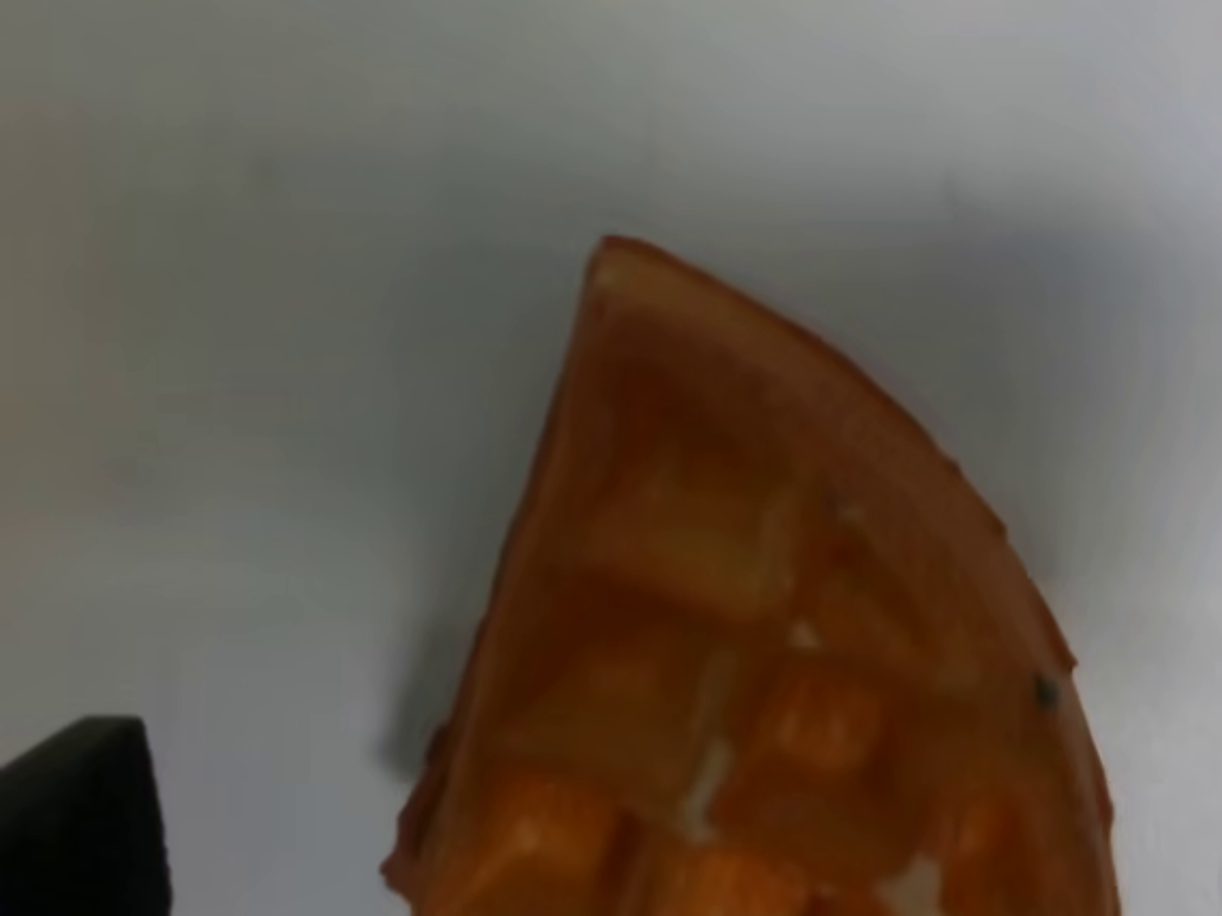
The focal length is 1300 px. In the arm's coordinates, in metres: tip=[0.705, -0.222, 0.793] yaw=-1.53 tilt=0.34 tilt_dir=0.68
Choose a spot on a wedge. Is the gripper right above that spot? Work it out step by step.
Wedge: at (771, 711)
Where the gripper would land: (729, 766)
Offset right in the image ~ 0.003 m
Offset up in the image ~ 0.006 m
Image right, in the arm's axes = (cos(yaw), sin(yaw)) = (cos(-1.53), sin(-1.53)) = (0.041, -0.999)
Image up, in the arm's axes = (-sin(yaw), cos(yaw)) = (0.999, 0.041)
Move = offset right * image right + offset up * image up = 0.003 * (0.041, -0.999) + 0.006 * (0.999, 0.041) = (0.006, -0.003) m
Target = tip + move = (0.705, -0.222) + (0.006, -0.003) = (0.711, -0.225) m
Distance to move = sqrt(0.006**2 + (-0.003)**2) = 0.007 m
Lined up (within 0.02 m)? 0.007 < 0.02, so yes
